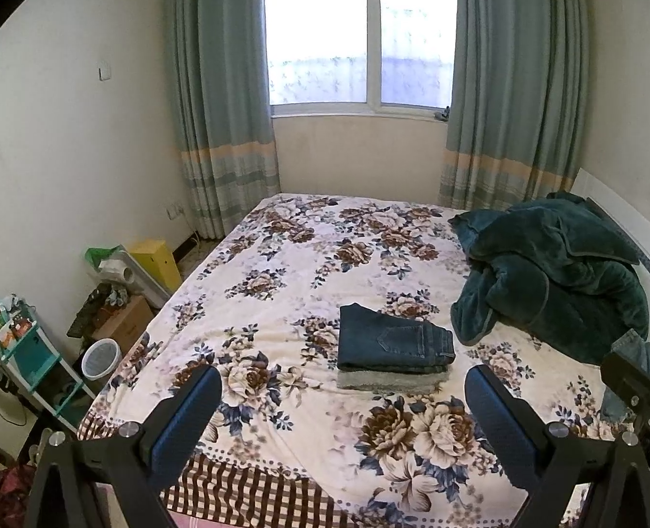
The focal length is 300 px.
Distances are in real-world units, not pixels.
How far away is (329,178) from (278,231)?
2.265 feet

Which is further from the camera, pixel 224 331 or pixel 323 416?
pixel 224 331

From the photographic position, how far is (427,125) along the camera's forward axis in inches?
63.11

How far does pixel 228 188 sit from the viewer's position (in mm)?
2097

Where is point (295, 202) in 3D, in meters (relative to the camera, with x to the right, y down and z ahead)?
(-0.186, -0.390, 1.788)

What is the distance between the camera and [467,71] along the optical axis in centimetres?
123.1

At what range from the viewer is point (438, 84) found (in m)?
1.563

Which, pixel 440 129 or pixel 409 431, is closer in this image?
pixel 409 431

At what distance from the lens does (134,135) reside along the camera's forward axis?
155.5 centimetres

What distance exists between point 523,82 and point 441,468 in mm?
1917

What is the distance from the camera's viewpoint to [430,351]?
0.736 metres

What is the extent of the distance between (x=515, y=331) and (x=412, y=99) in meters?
1.582

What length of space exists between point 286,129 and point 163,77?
1087 mm

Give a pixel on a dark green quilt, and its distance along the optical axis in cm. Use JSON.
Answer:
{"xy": [552, 276], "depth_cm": 77.1}

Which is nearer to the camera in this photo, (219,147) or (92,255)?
(92,255)

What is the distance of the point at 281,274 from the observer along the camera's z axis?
47.13 inches

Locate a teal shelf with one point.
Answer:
(34, 368)

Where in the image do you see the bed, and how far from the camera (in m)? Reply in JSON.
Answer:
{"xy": [291, 261], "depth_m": 1.266}

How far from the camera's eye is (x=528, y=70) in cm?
109.8

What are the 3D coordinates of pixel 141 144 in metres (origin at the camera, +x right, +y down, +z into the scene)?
(-1.318, -0.860, 1.640)

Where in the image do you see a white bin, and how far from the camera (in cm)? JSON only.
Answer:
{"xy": [100, 359], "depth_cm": 112.3}
